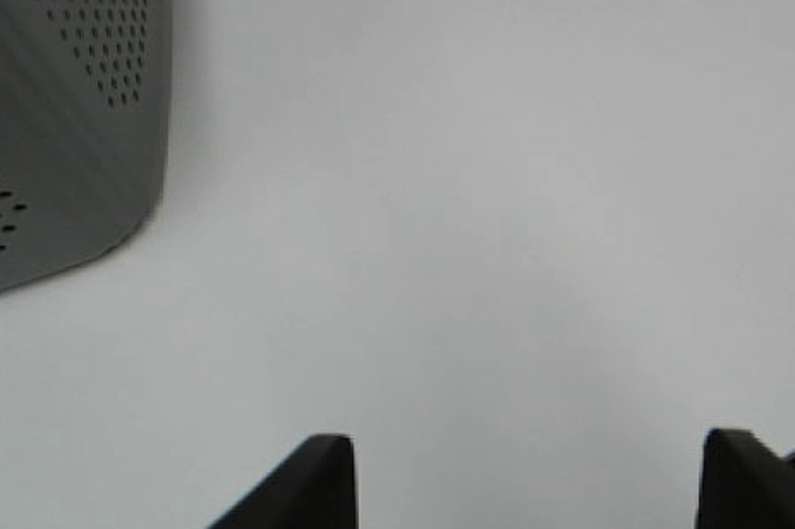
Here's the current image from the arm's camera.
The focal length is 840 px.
Tell me the sideways offset of the grey basket near x=55, y=85 relative to the end effector. I need it in centimeters. A rough figure will do. Reply in plain English. Answer: Relative to the jaws, the side-to-side position of the grey basket near x=55, y=85 is 17 cm left.
how far is the grey basket near x=55, y=85 in front of gripper along the direction its pointing
I need it in centimeters. A rough figure will do. Reply in plain English. Answer: Along the gripper's pointing direction, the grey basket near x=55, y=85 lies ahead of the fingertips by 23 cm.
Homework: in the wrist camera image, how far above or below the gripper axis is the grey basket near x=55, y=85 (centimeters)? A rough figure will do. Reply in plain English. Answer: The end-effector-frame vertical offset from the gripper line to the grey basket near x=55, y=85 comes out to 2 cm up.
